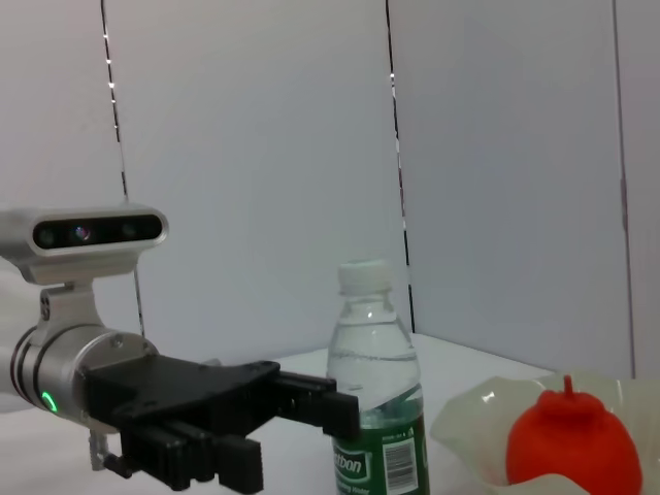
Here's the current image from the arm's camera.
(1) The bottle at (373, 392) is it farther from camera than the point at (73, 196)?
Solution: No
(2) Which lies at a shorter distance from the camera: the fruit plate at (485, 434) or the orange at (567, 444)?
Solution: The orange
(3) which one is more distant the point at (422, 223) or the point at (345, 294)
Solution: The point at (422, 223)
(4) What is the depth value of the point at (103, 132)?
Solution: 78.6 centimeters
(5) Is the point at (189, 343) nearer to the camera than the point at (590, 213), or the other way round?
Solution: The point at (590, 213)
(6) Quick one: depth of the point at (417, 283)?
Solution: 95.6 centimeters
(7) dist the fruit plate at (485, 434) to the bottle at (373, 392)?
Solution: 14.6 centimeters
